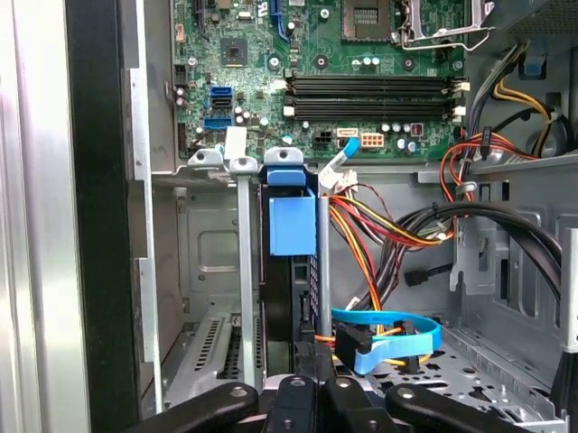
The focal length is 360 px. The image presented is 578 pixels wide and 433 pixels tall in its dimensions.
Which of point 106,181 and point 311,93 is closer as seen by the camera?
point 106,181

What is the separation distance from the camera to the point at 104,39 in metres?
0.134

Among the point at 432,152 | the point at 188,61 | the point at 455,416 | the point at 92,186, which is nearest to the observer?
the point at 455,416

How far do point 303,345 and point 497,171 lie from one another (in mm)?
207

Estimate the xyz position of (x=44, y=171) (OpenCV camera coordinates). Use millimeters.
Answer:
(-207, -42, 300)

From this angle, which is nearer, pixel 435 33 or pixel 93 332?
pixel 93 332

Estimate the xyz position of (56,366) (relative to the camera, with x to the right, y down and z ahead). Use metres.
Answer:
(-0.205, 0.128, 0.311)

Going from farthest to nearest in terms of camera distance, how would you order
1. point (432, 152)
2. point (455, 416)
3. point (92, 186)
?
1. point (432, 152)
2. point (92, 186)
3. point (455, 416)

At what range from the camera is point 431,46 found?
293mm

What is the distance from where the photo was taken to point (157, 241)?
0.246 metres

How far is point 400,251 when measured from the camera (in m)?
0.271

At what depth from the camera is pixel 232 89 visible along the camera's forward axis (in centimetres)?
28.6

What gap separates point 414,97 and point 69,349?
370 millimetres

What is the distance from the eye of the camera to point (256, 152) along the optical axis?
0.293 meters

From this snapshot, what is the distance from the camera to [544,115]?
262mm

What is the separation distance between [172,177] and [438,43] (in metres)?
0.253

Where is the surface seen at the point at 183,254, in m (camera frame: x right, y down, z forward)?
(-0.091, 0.029, 0.309)

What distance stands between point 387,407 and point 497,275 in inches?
8.65

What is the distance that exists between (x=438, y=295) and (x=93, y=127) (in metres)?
0.308

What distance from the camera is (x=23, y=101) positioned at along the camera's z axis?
0.295 metres

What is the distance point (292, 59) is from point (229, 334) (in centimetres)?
22.3

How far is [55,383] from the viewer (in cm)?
31.1

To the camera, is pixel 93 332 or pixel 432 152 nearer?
pixel 93 332
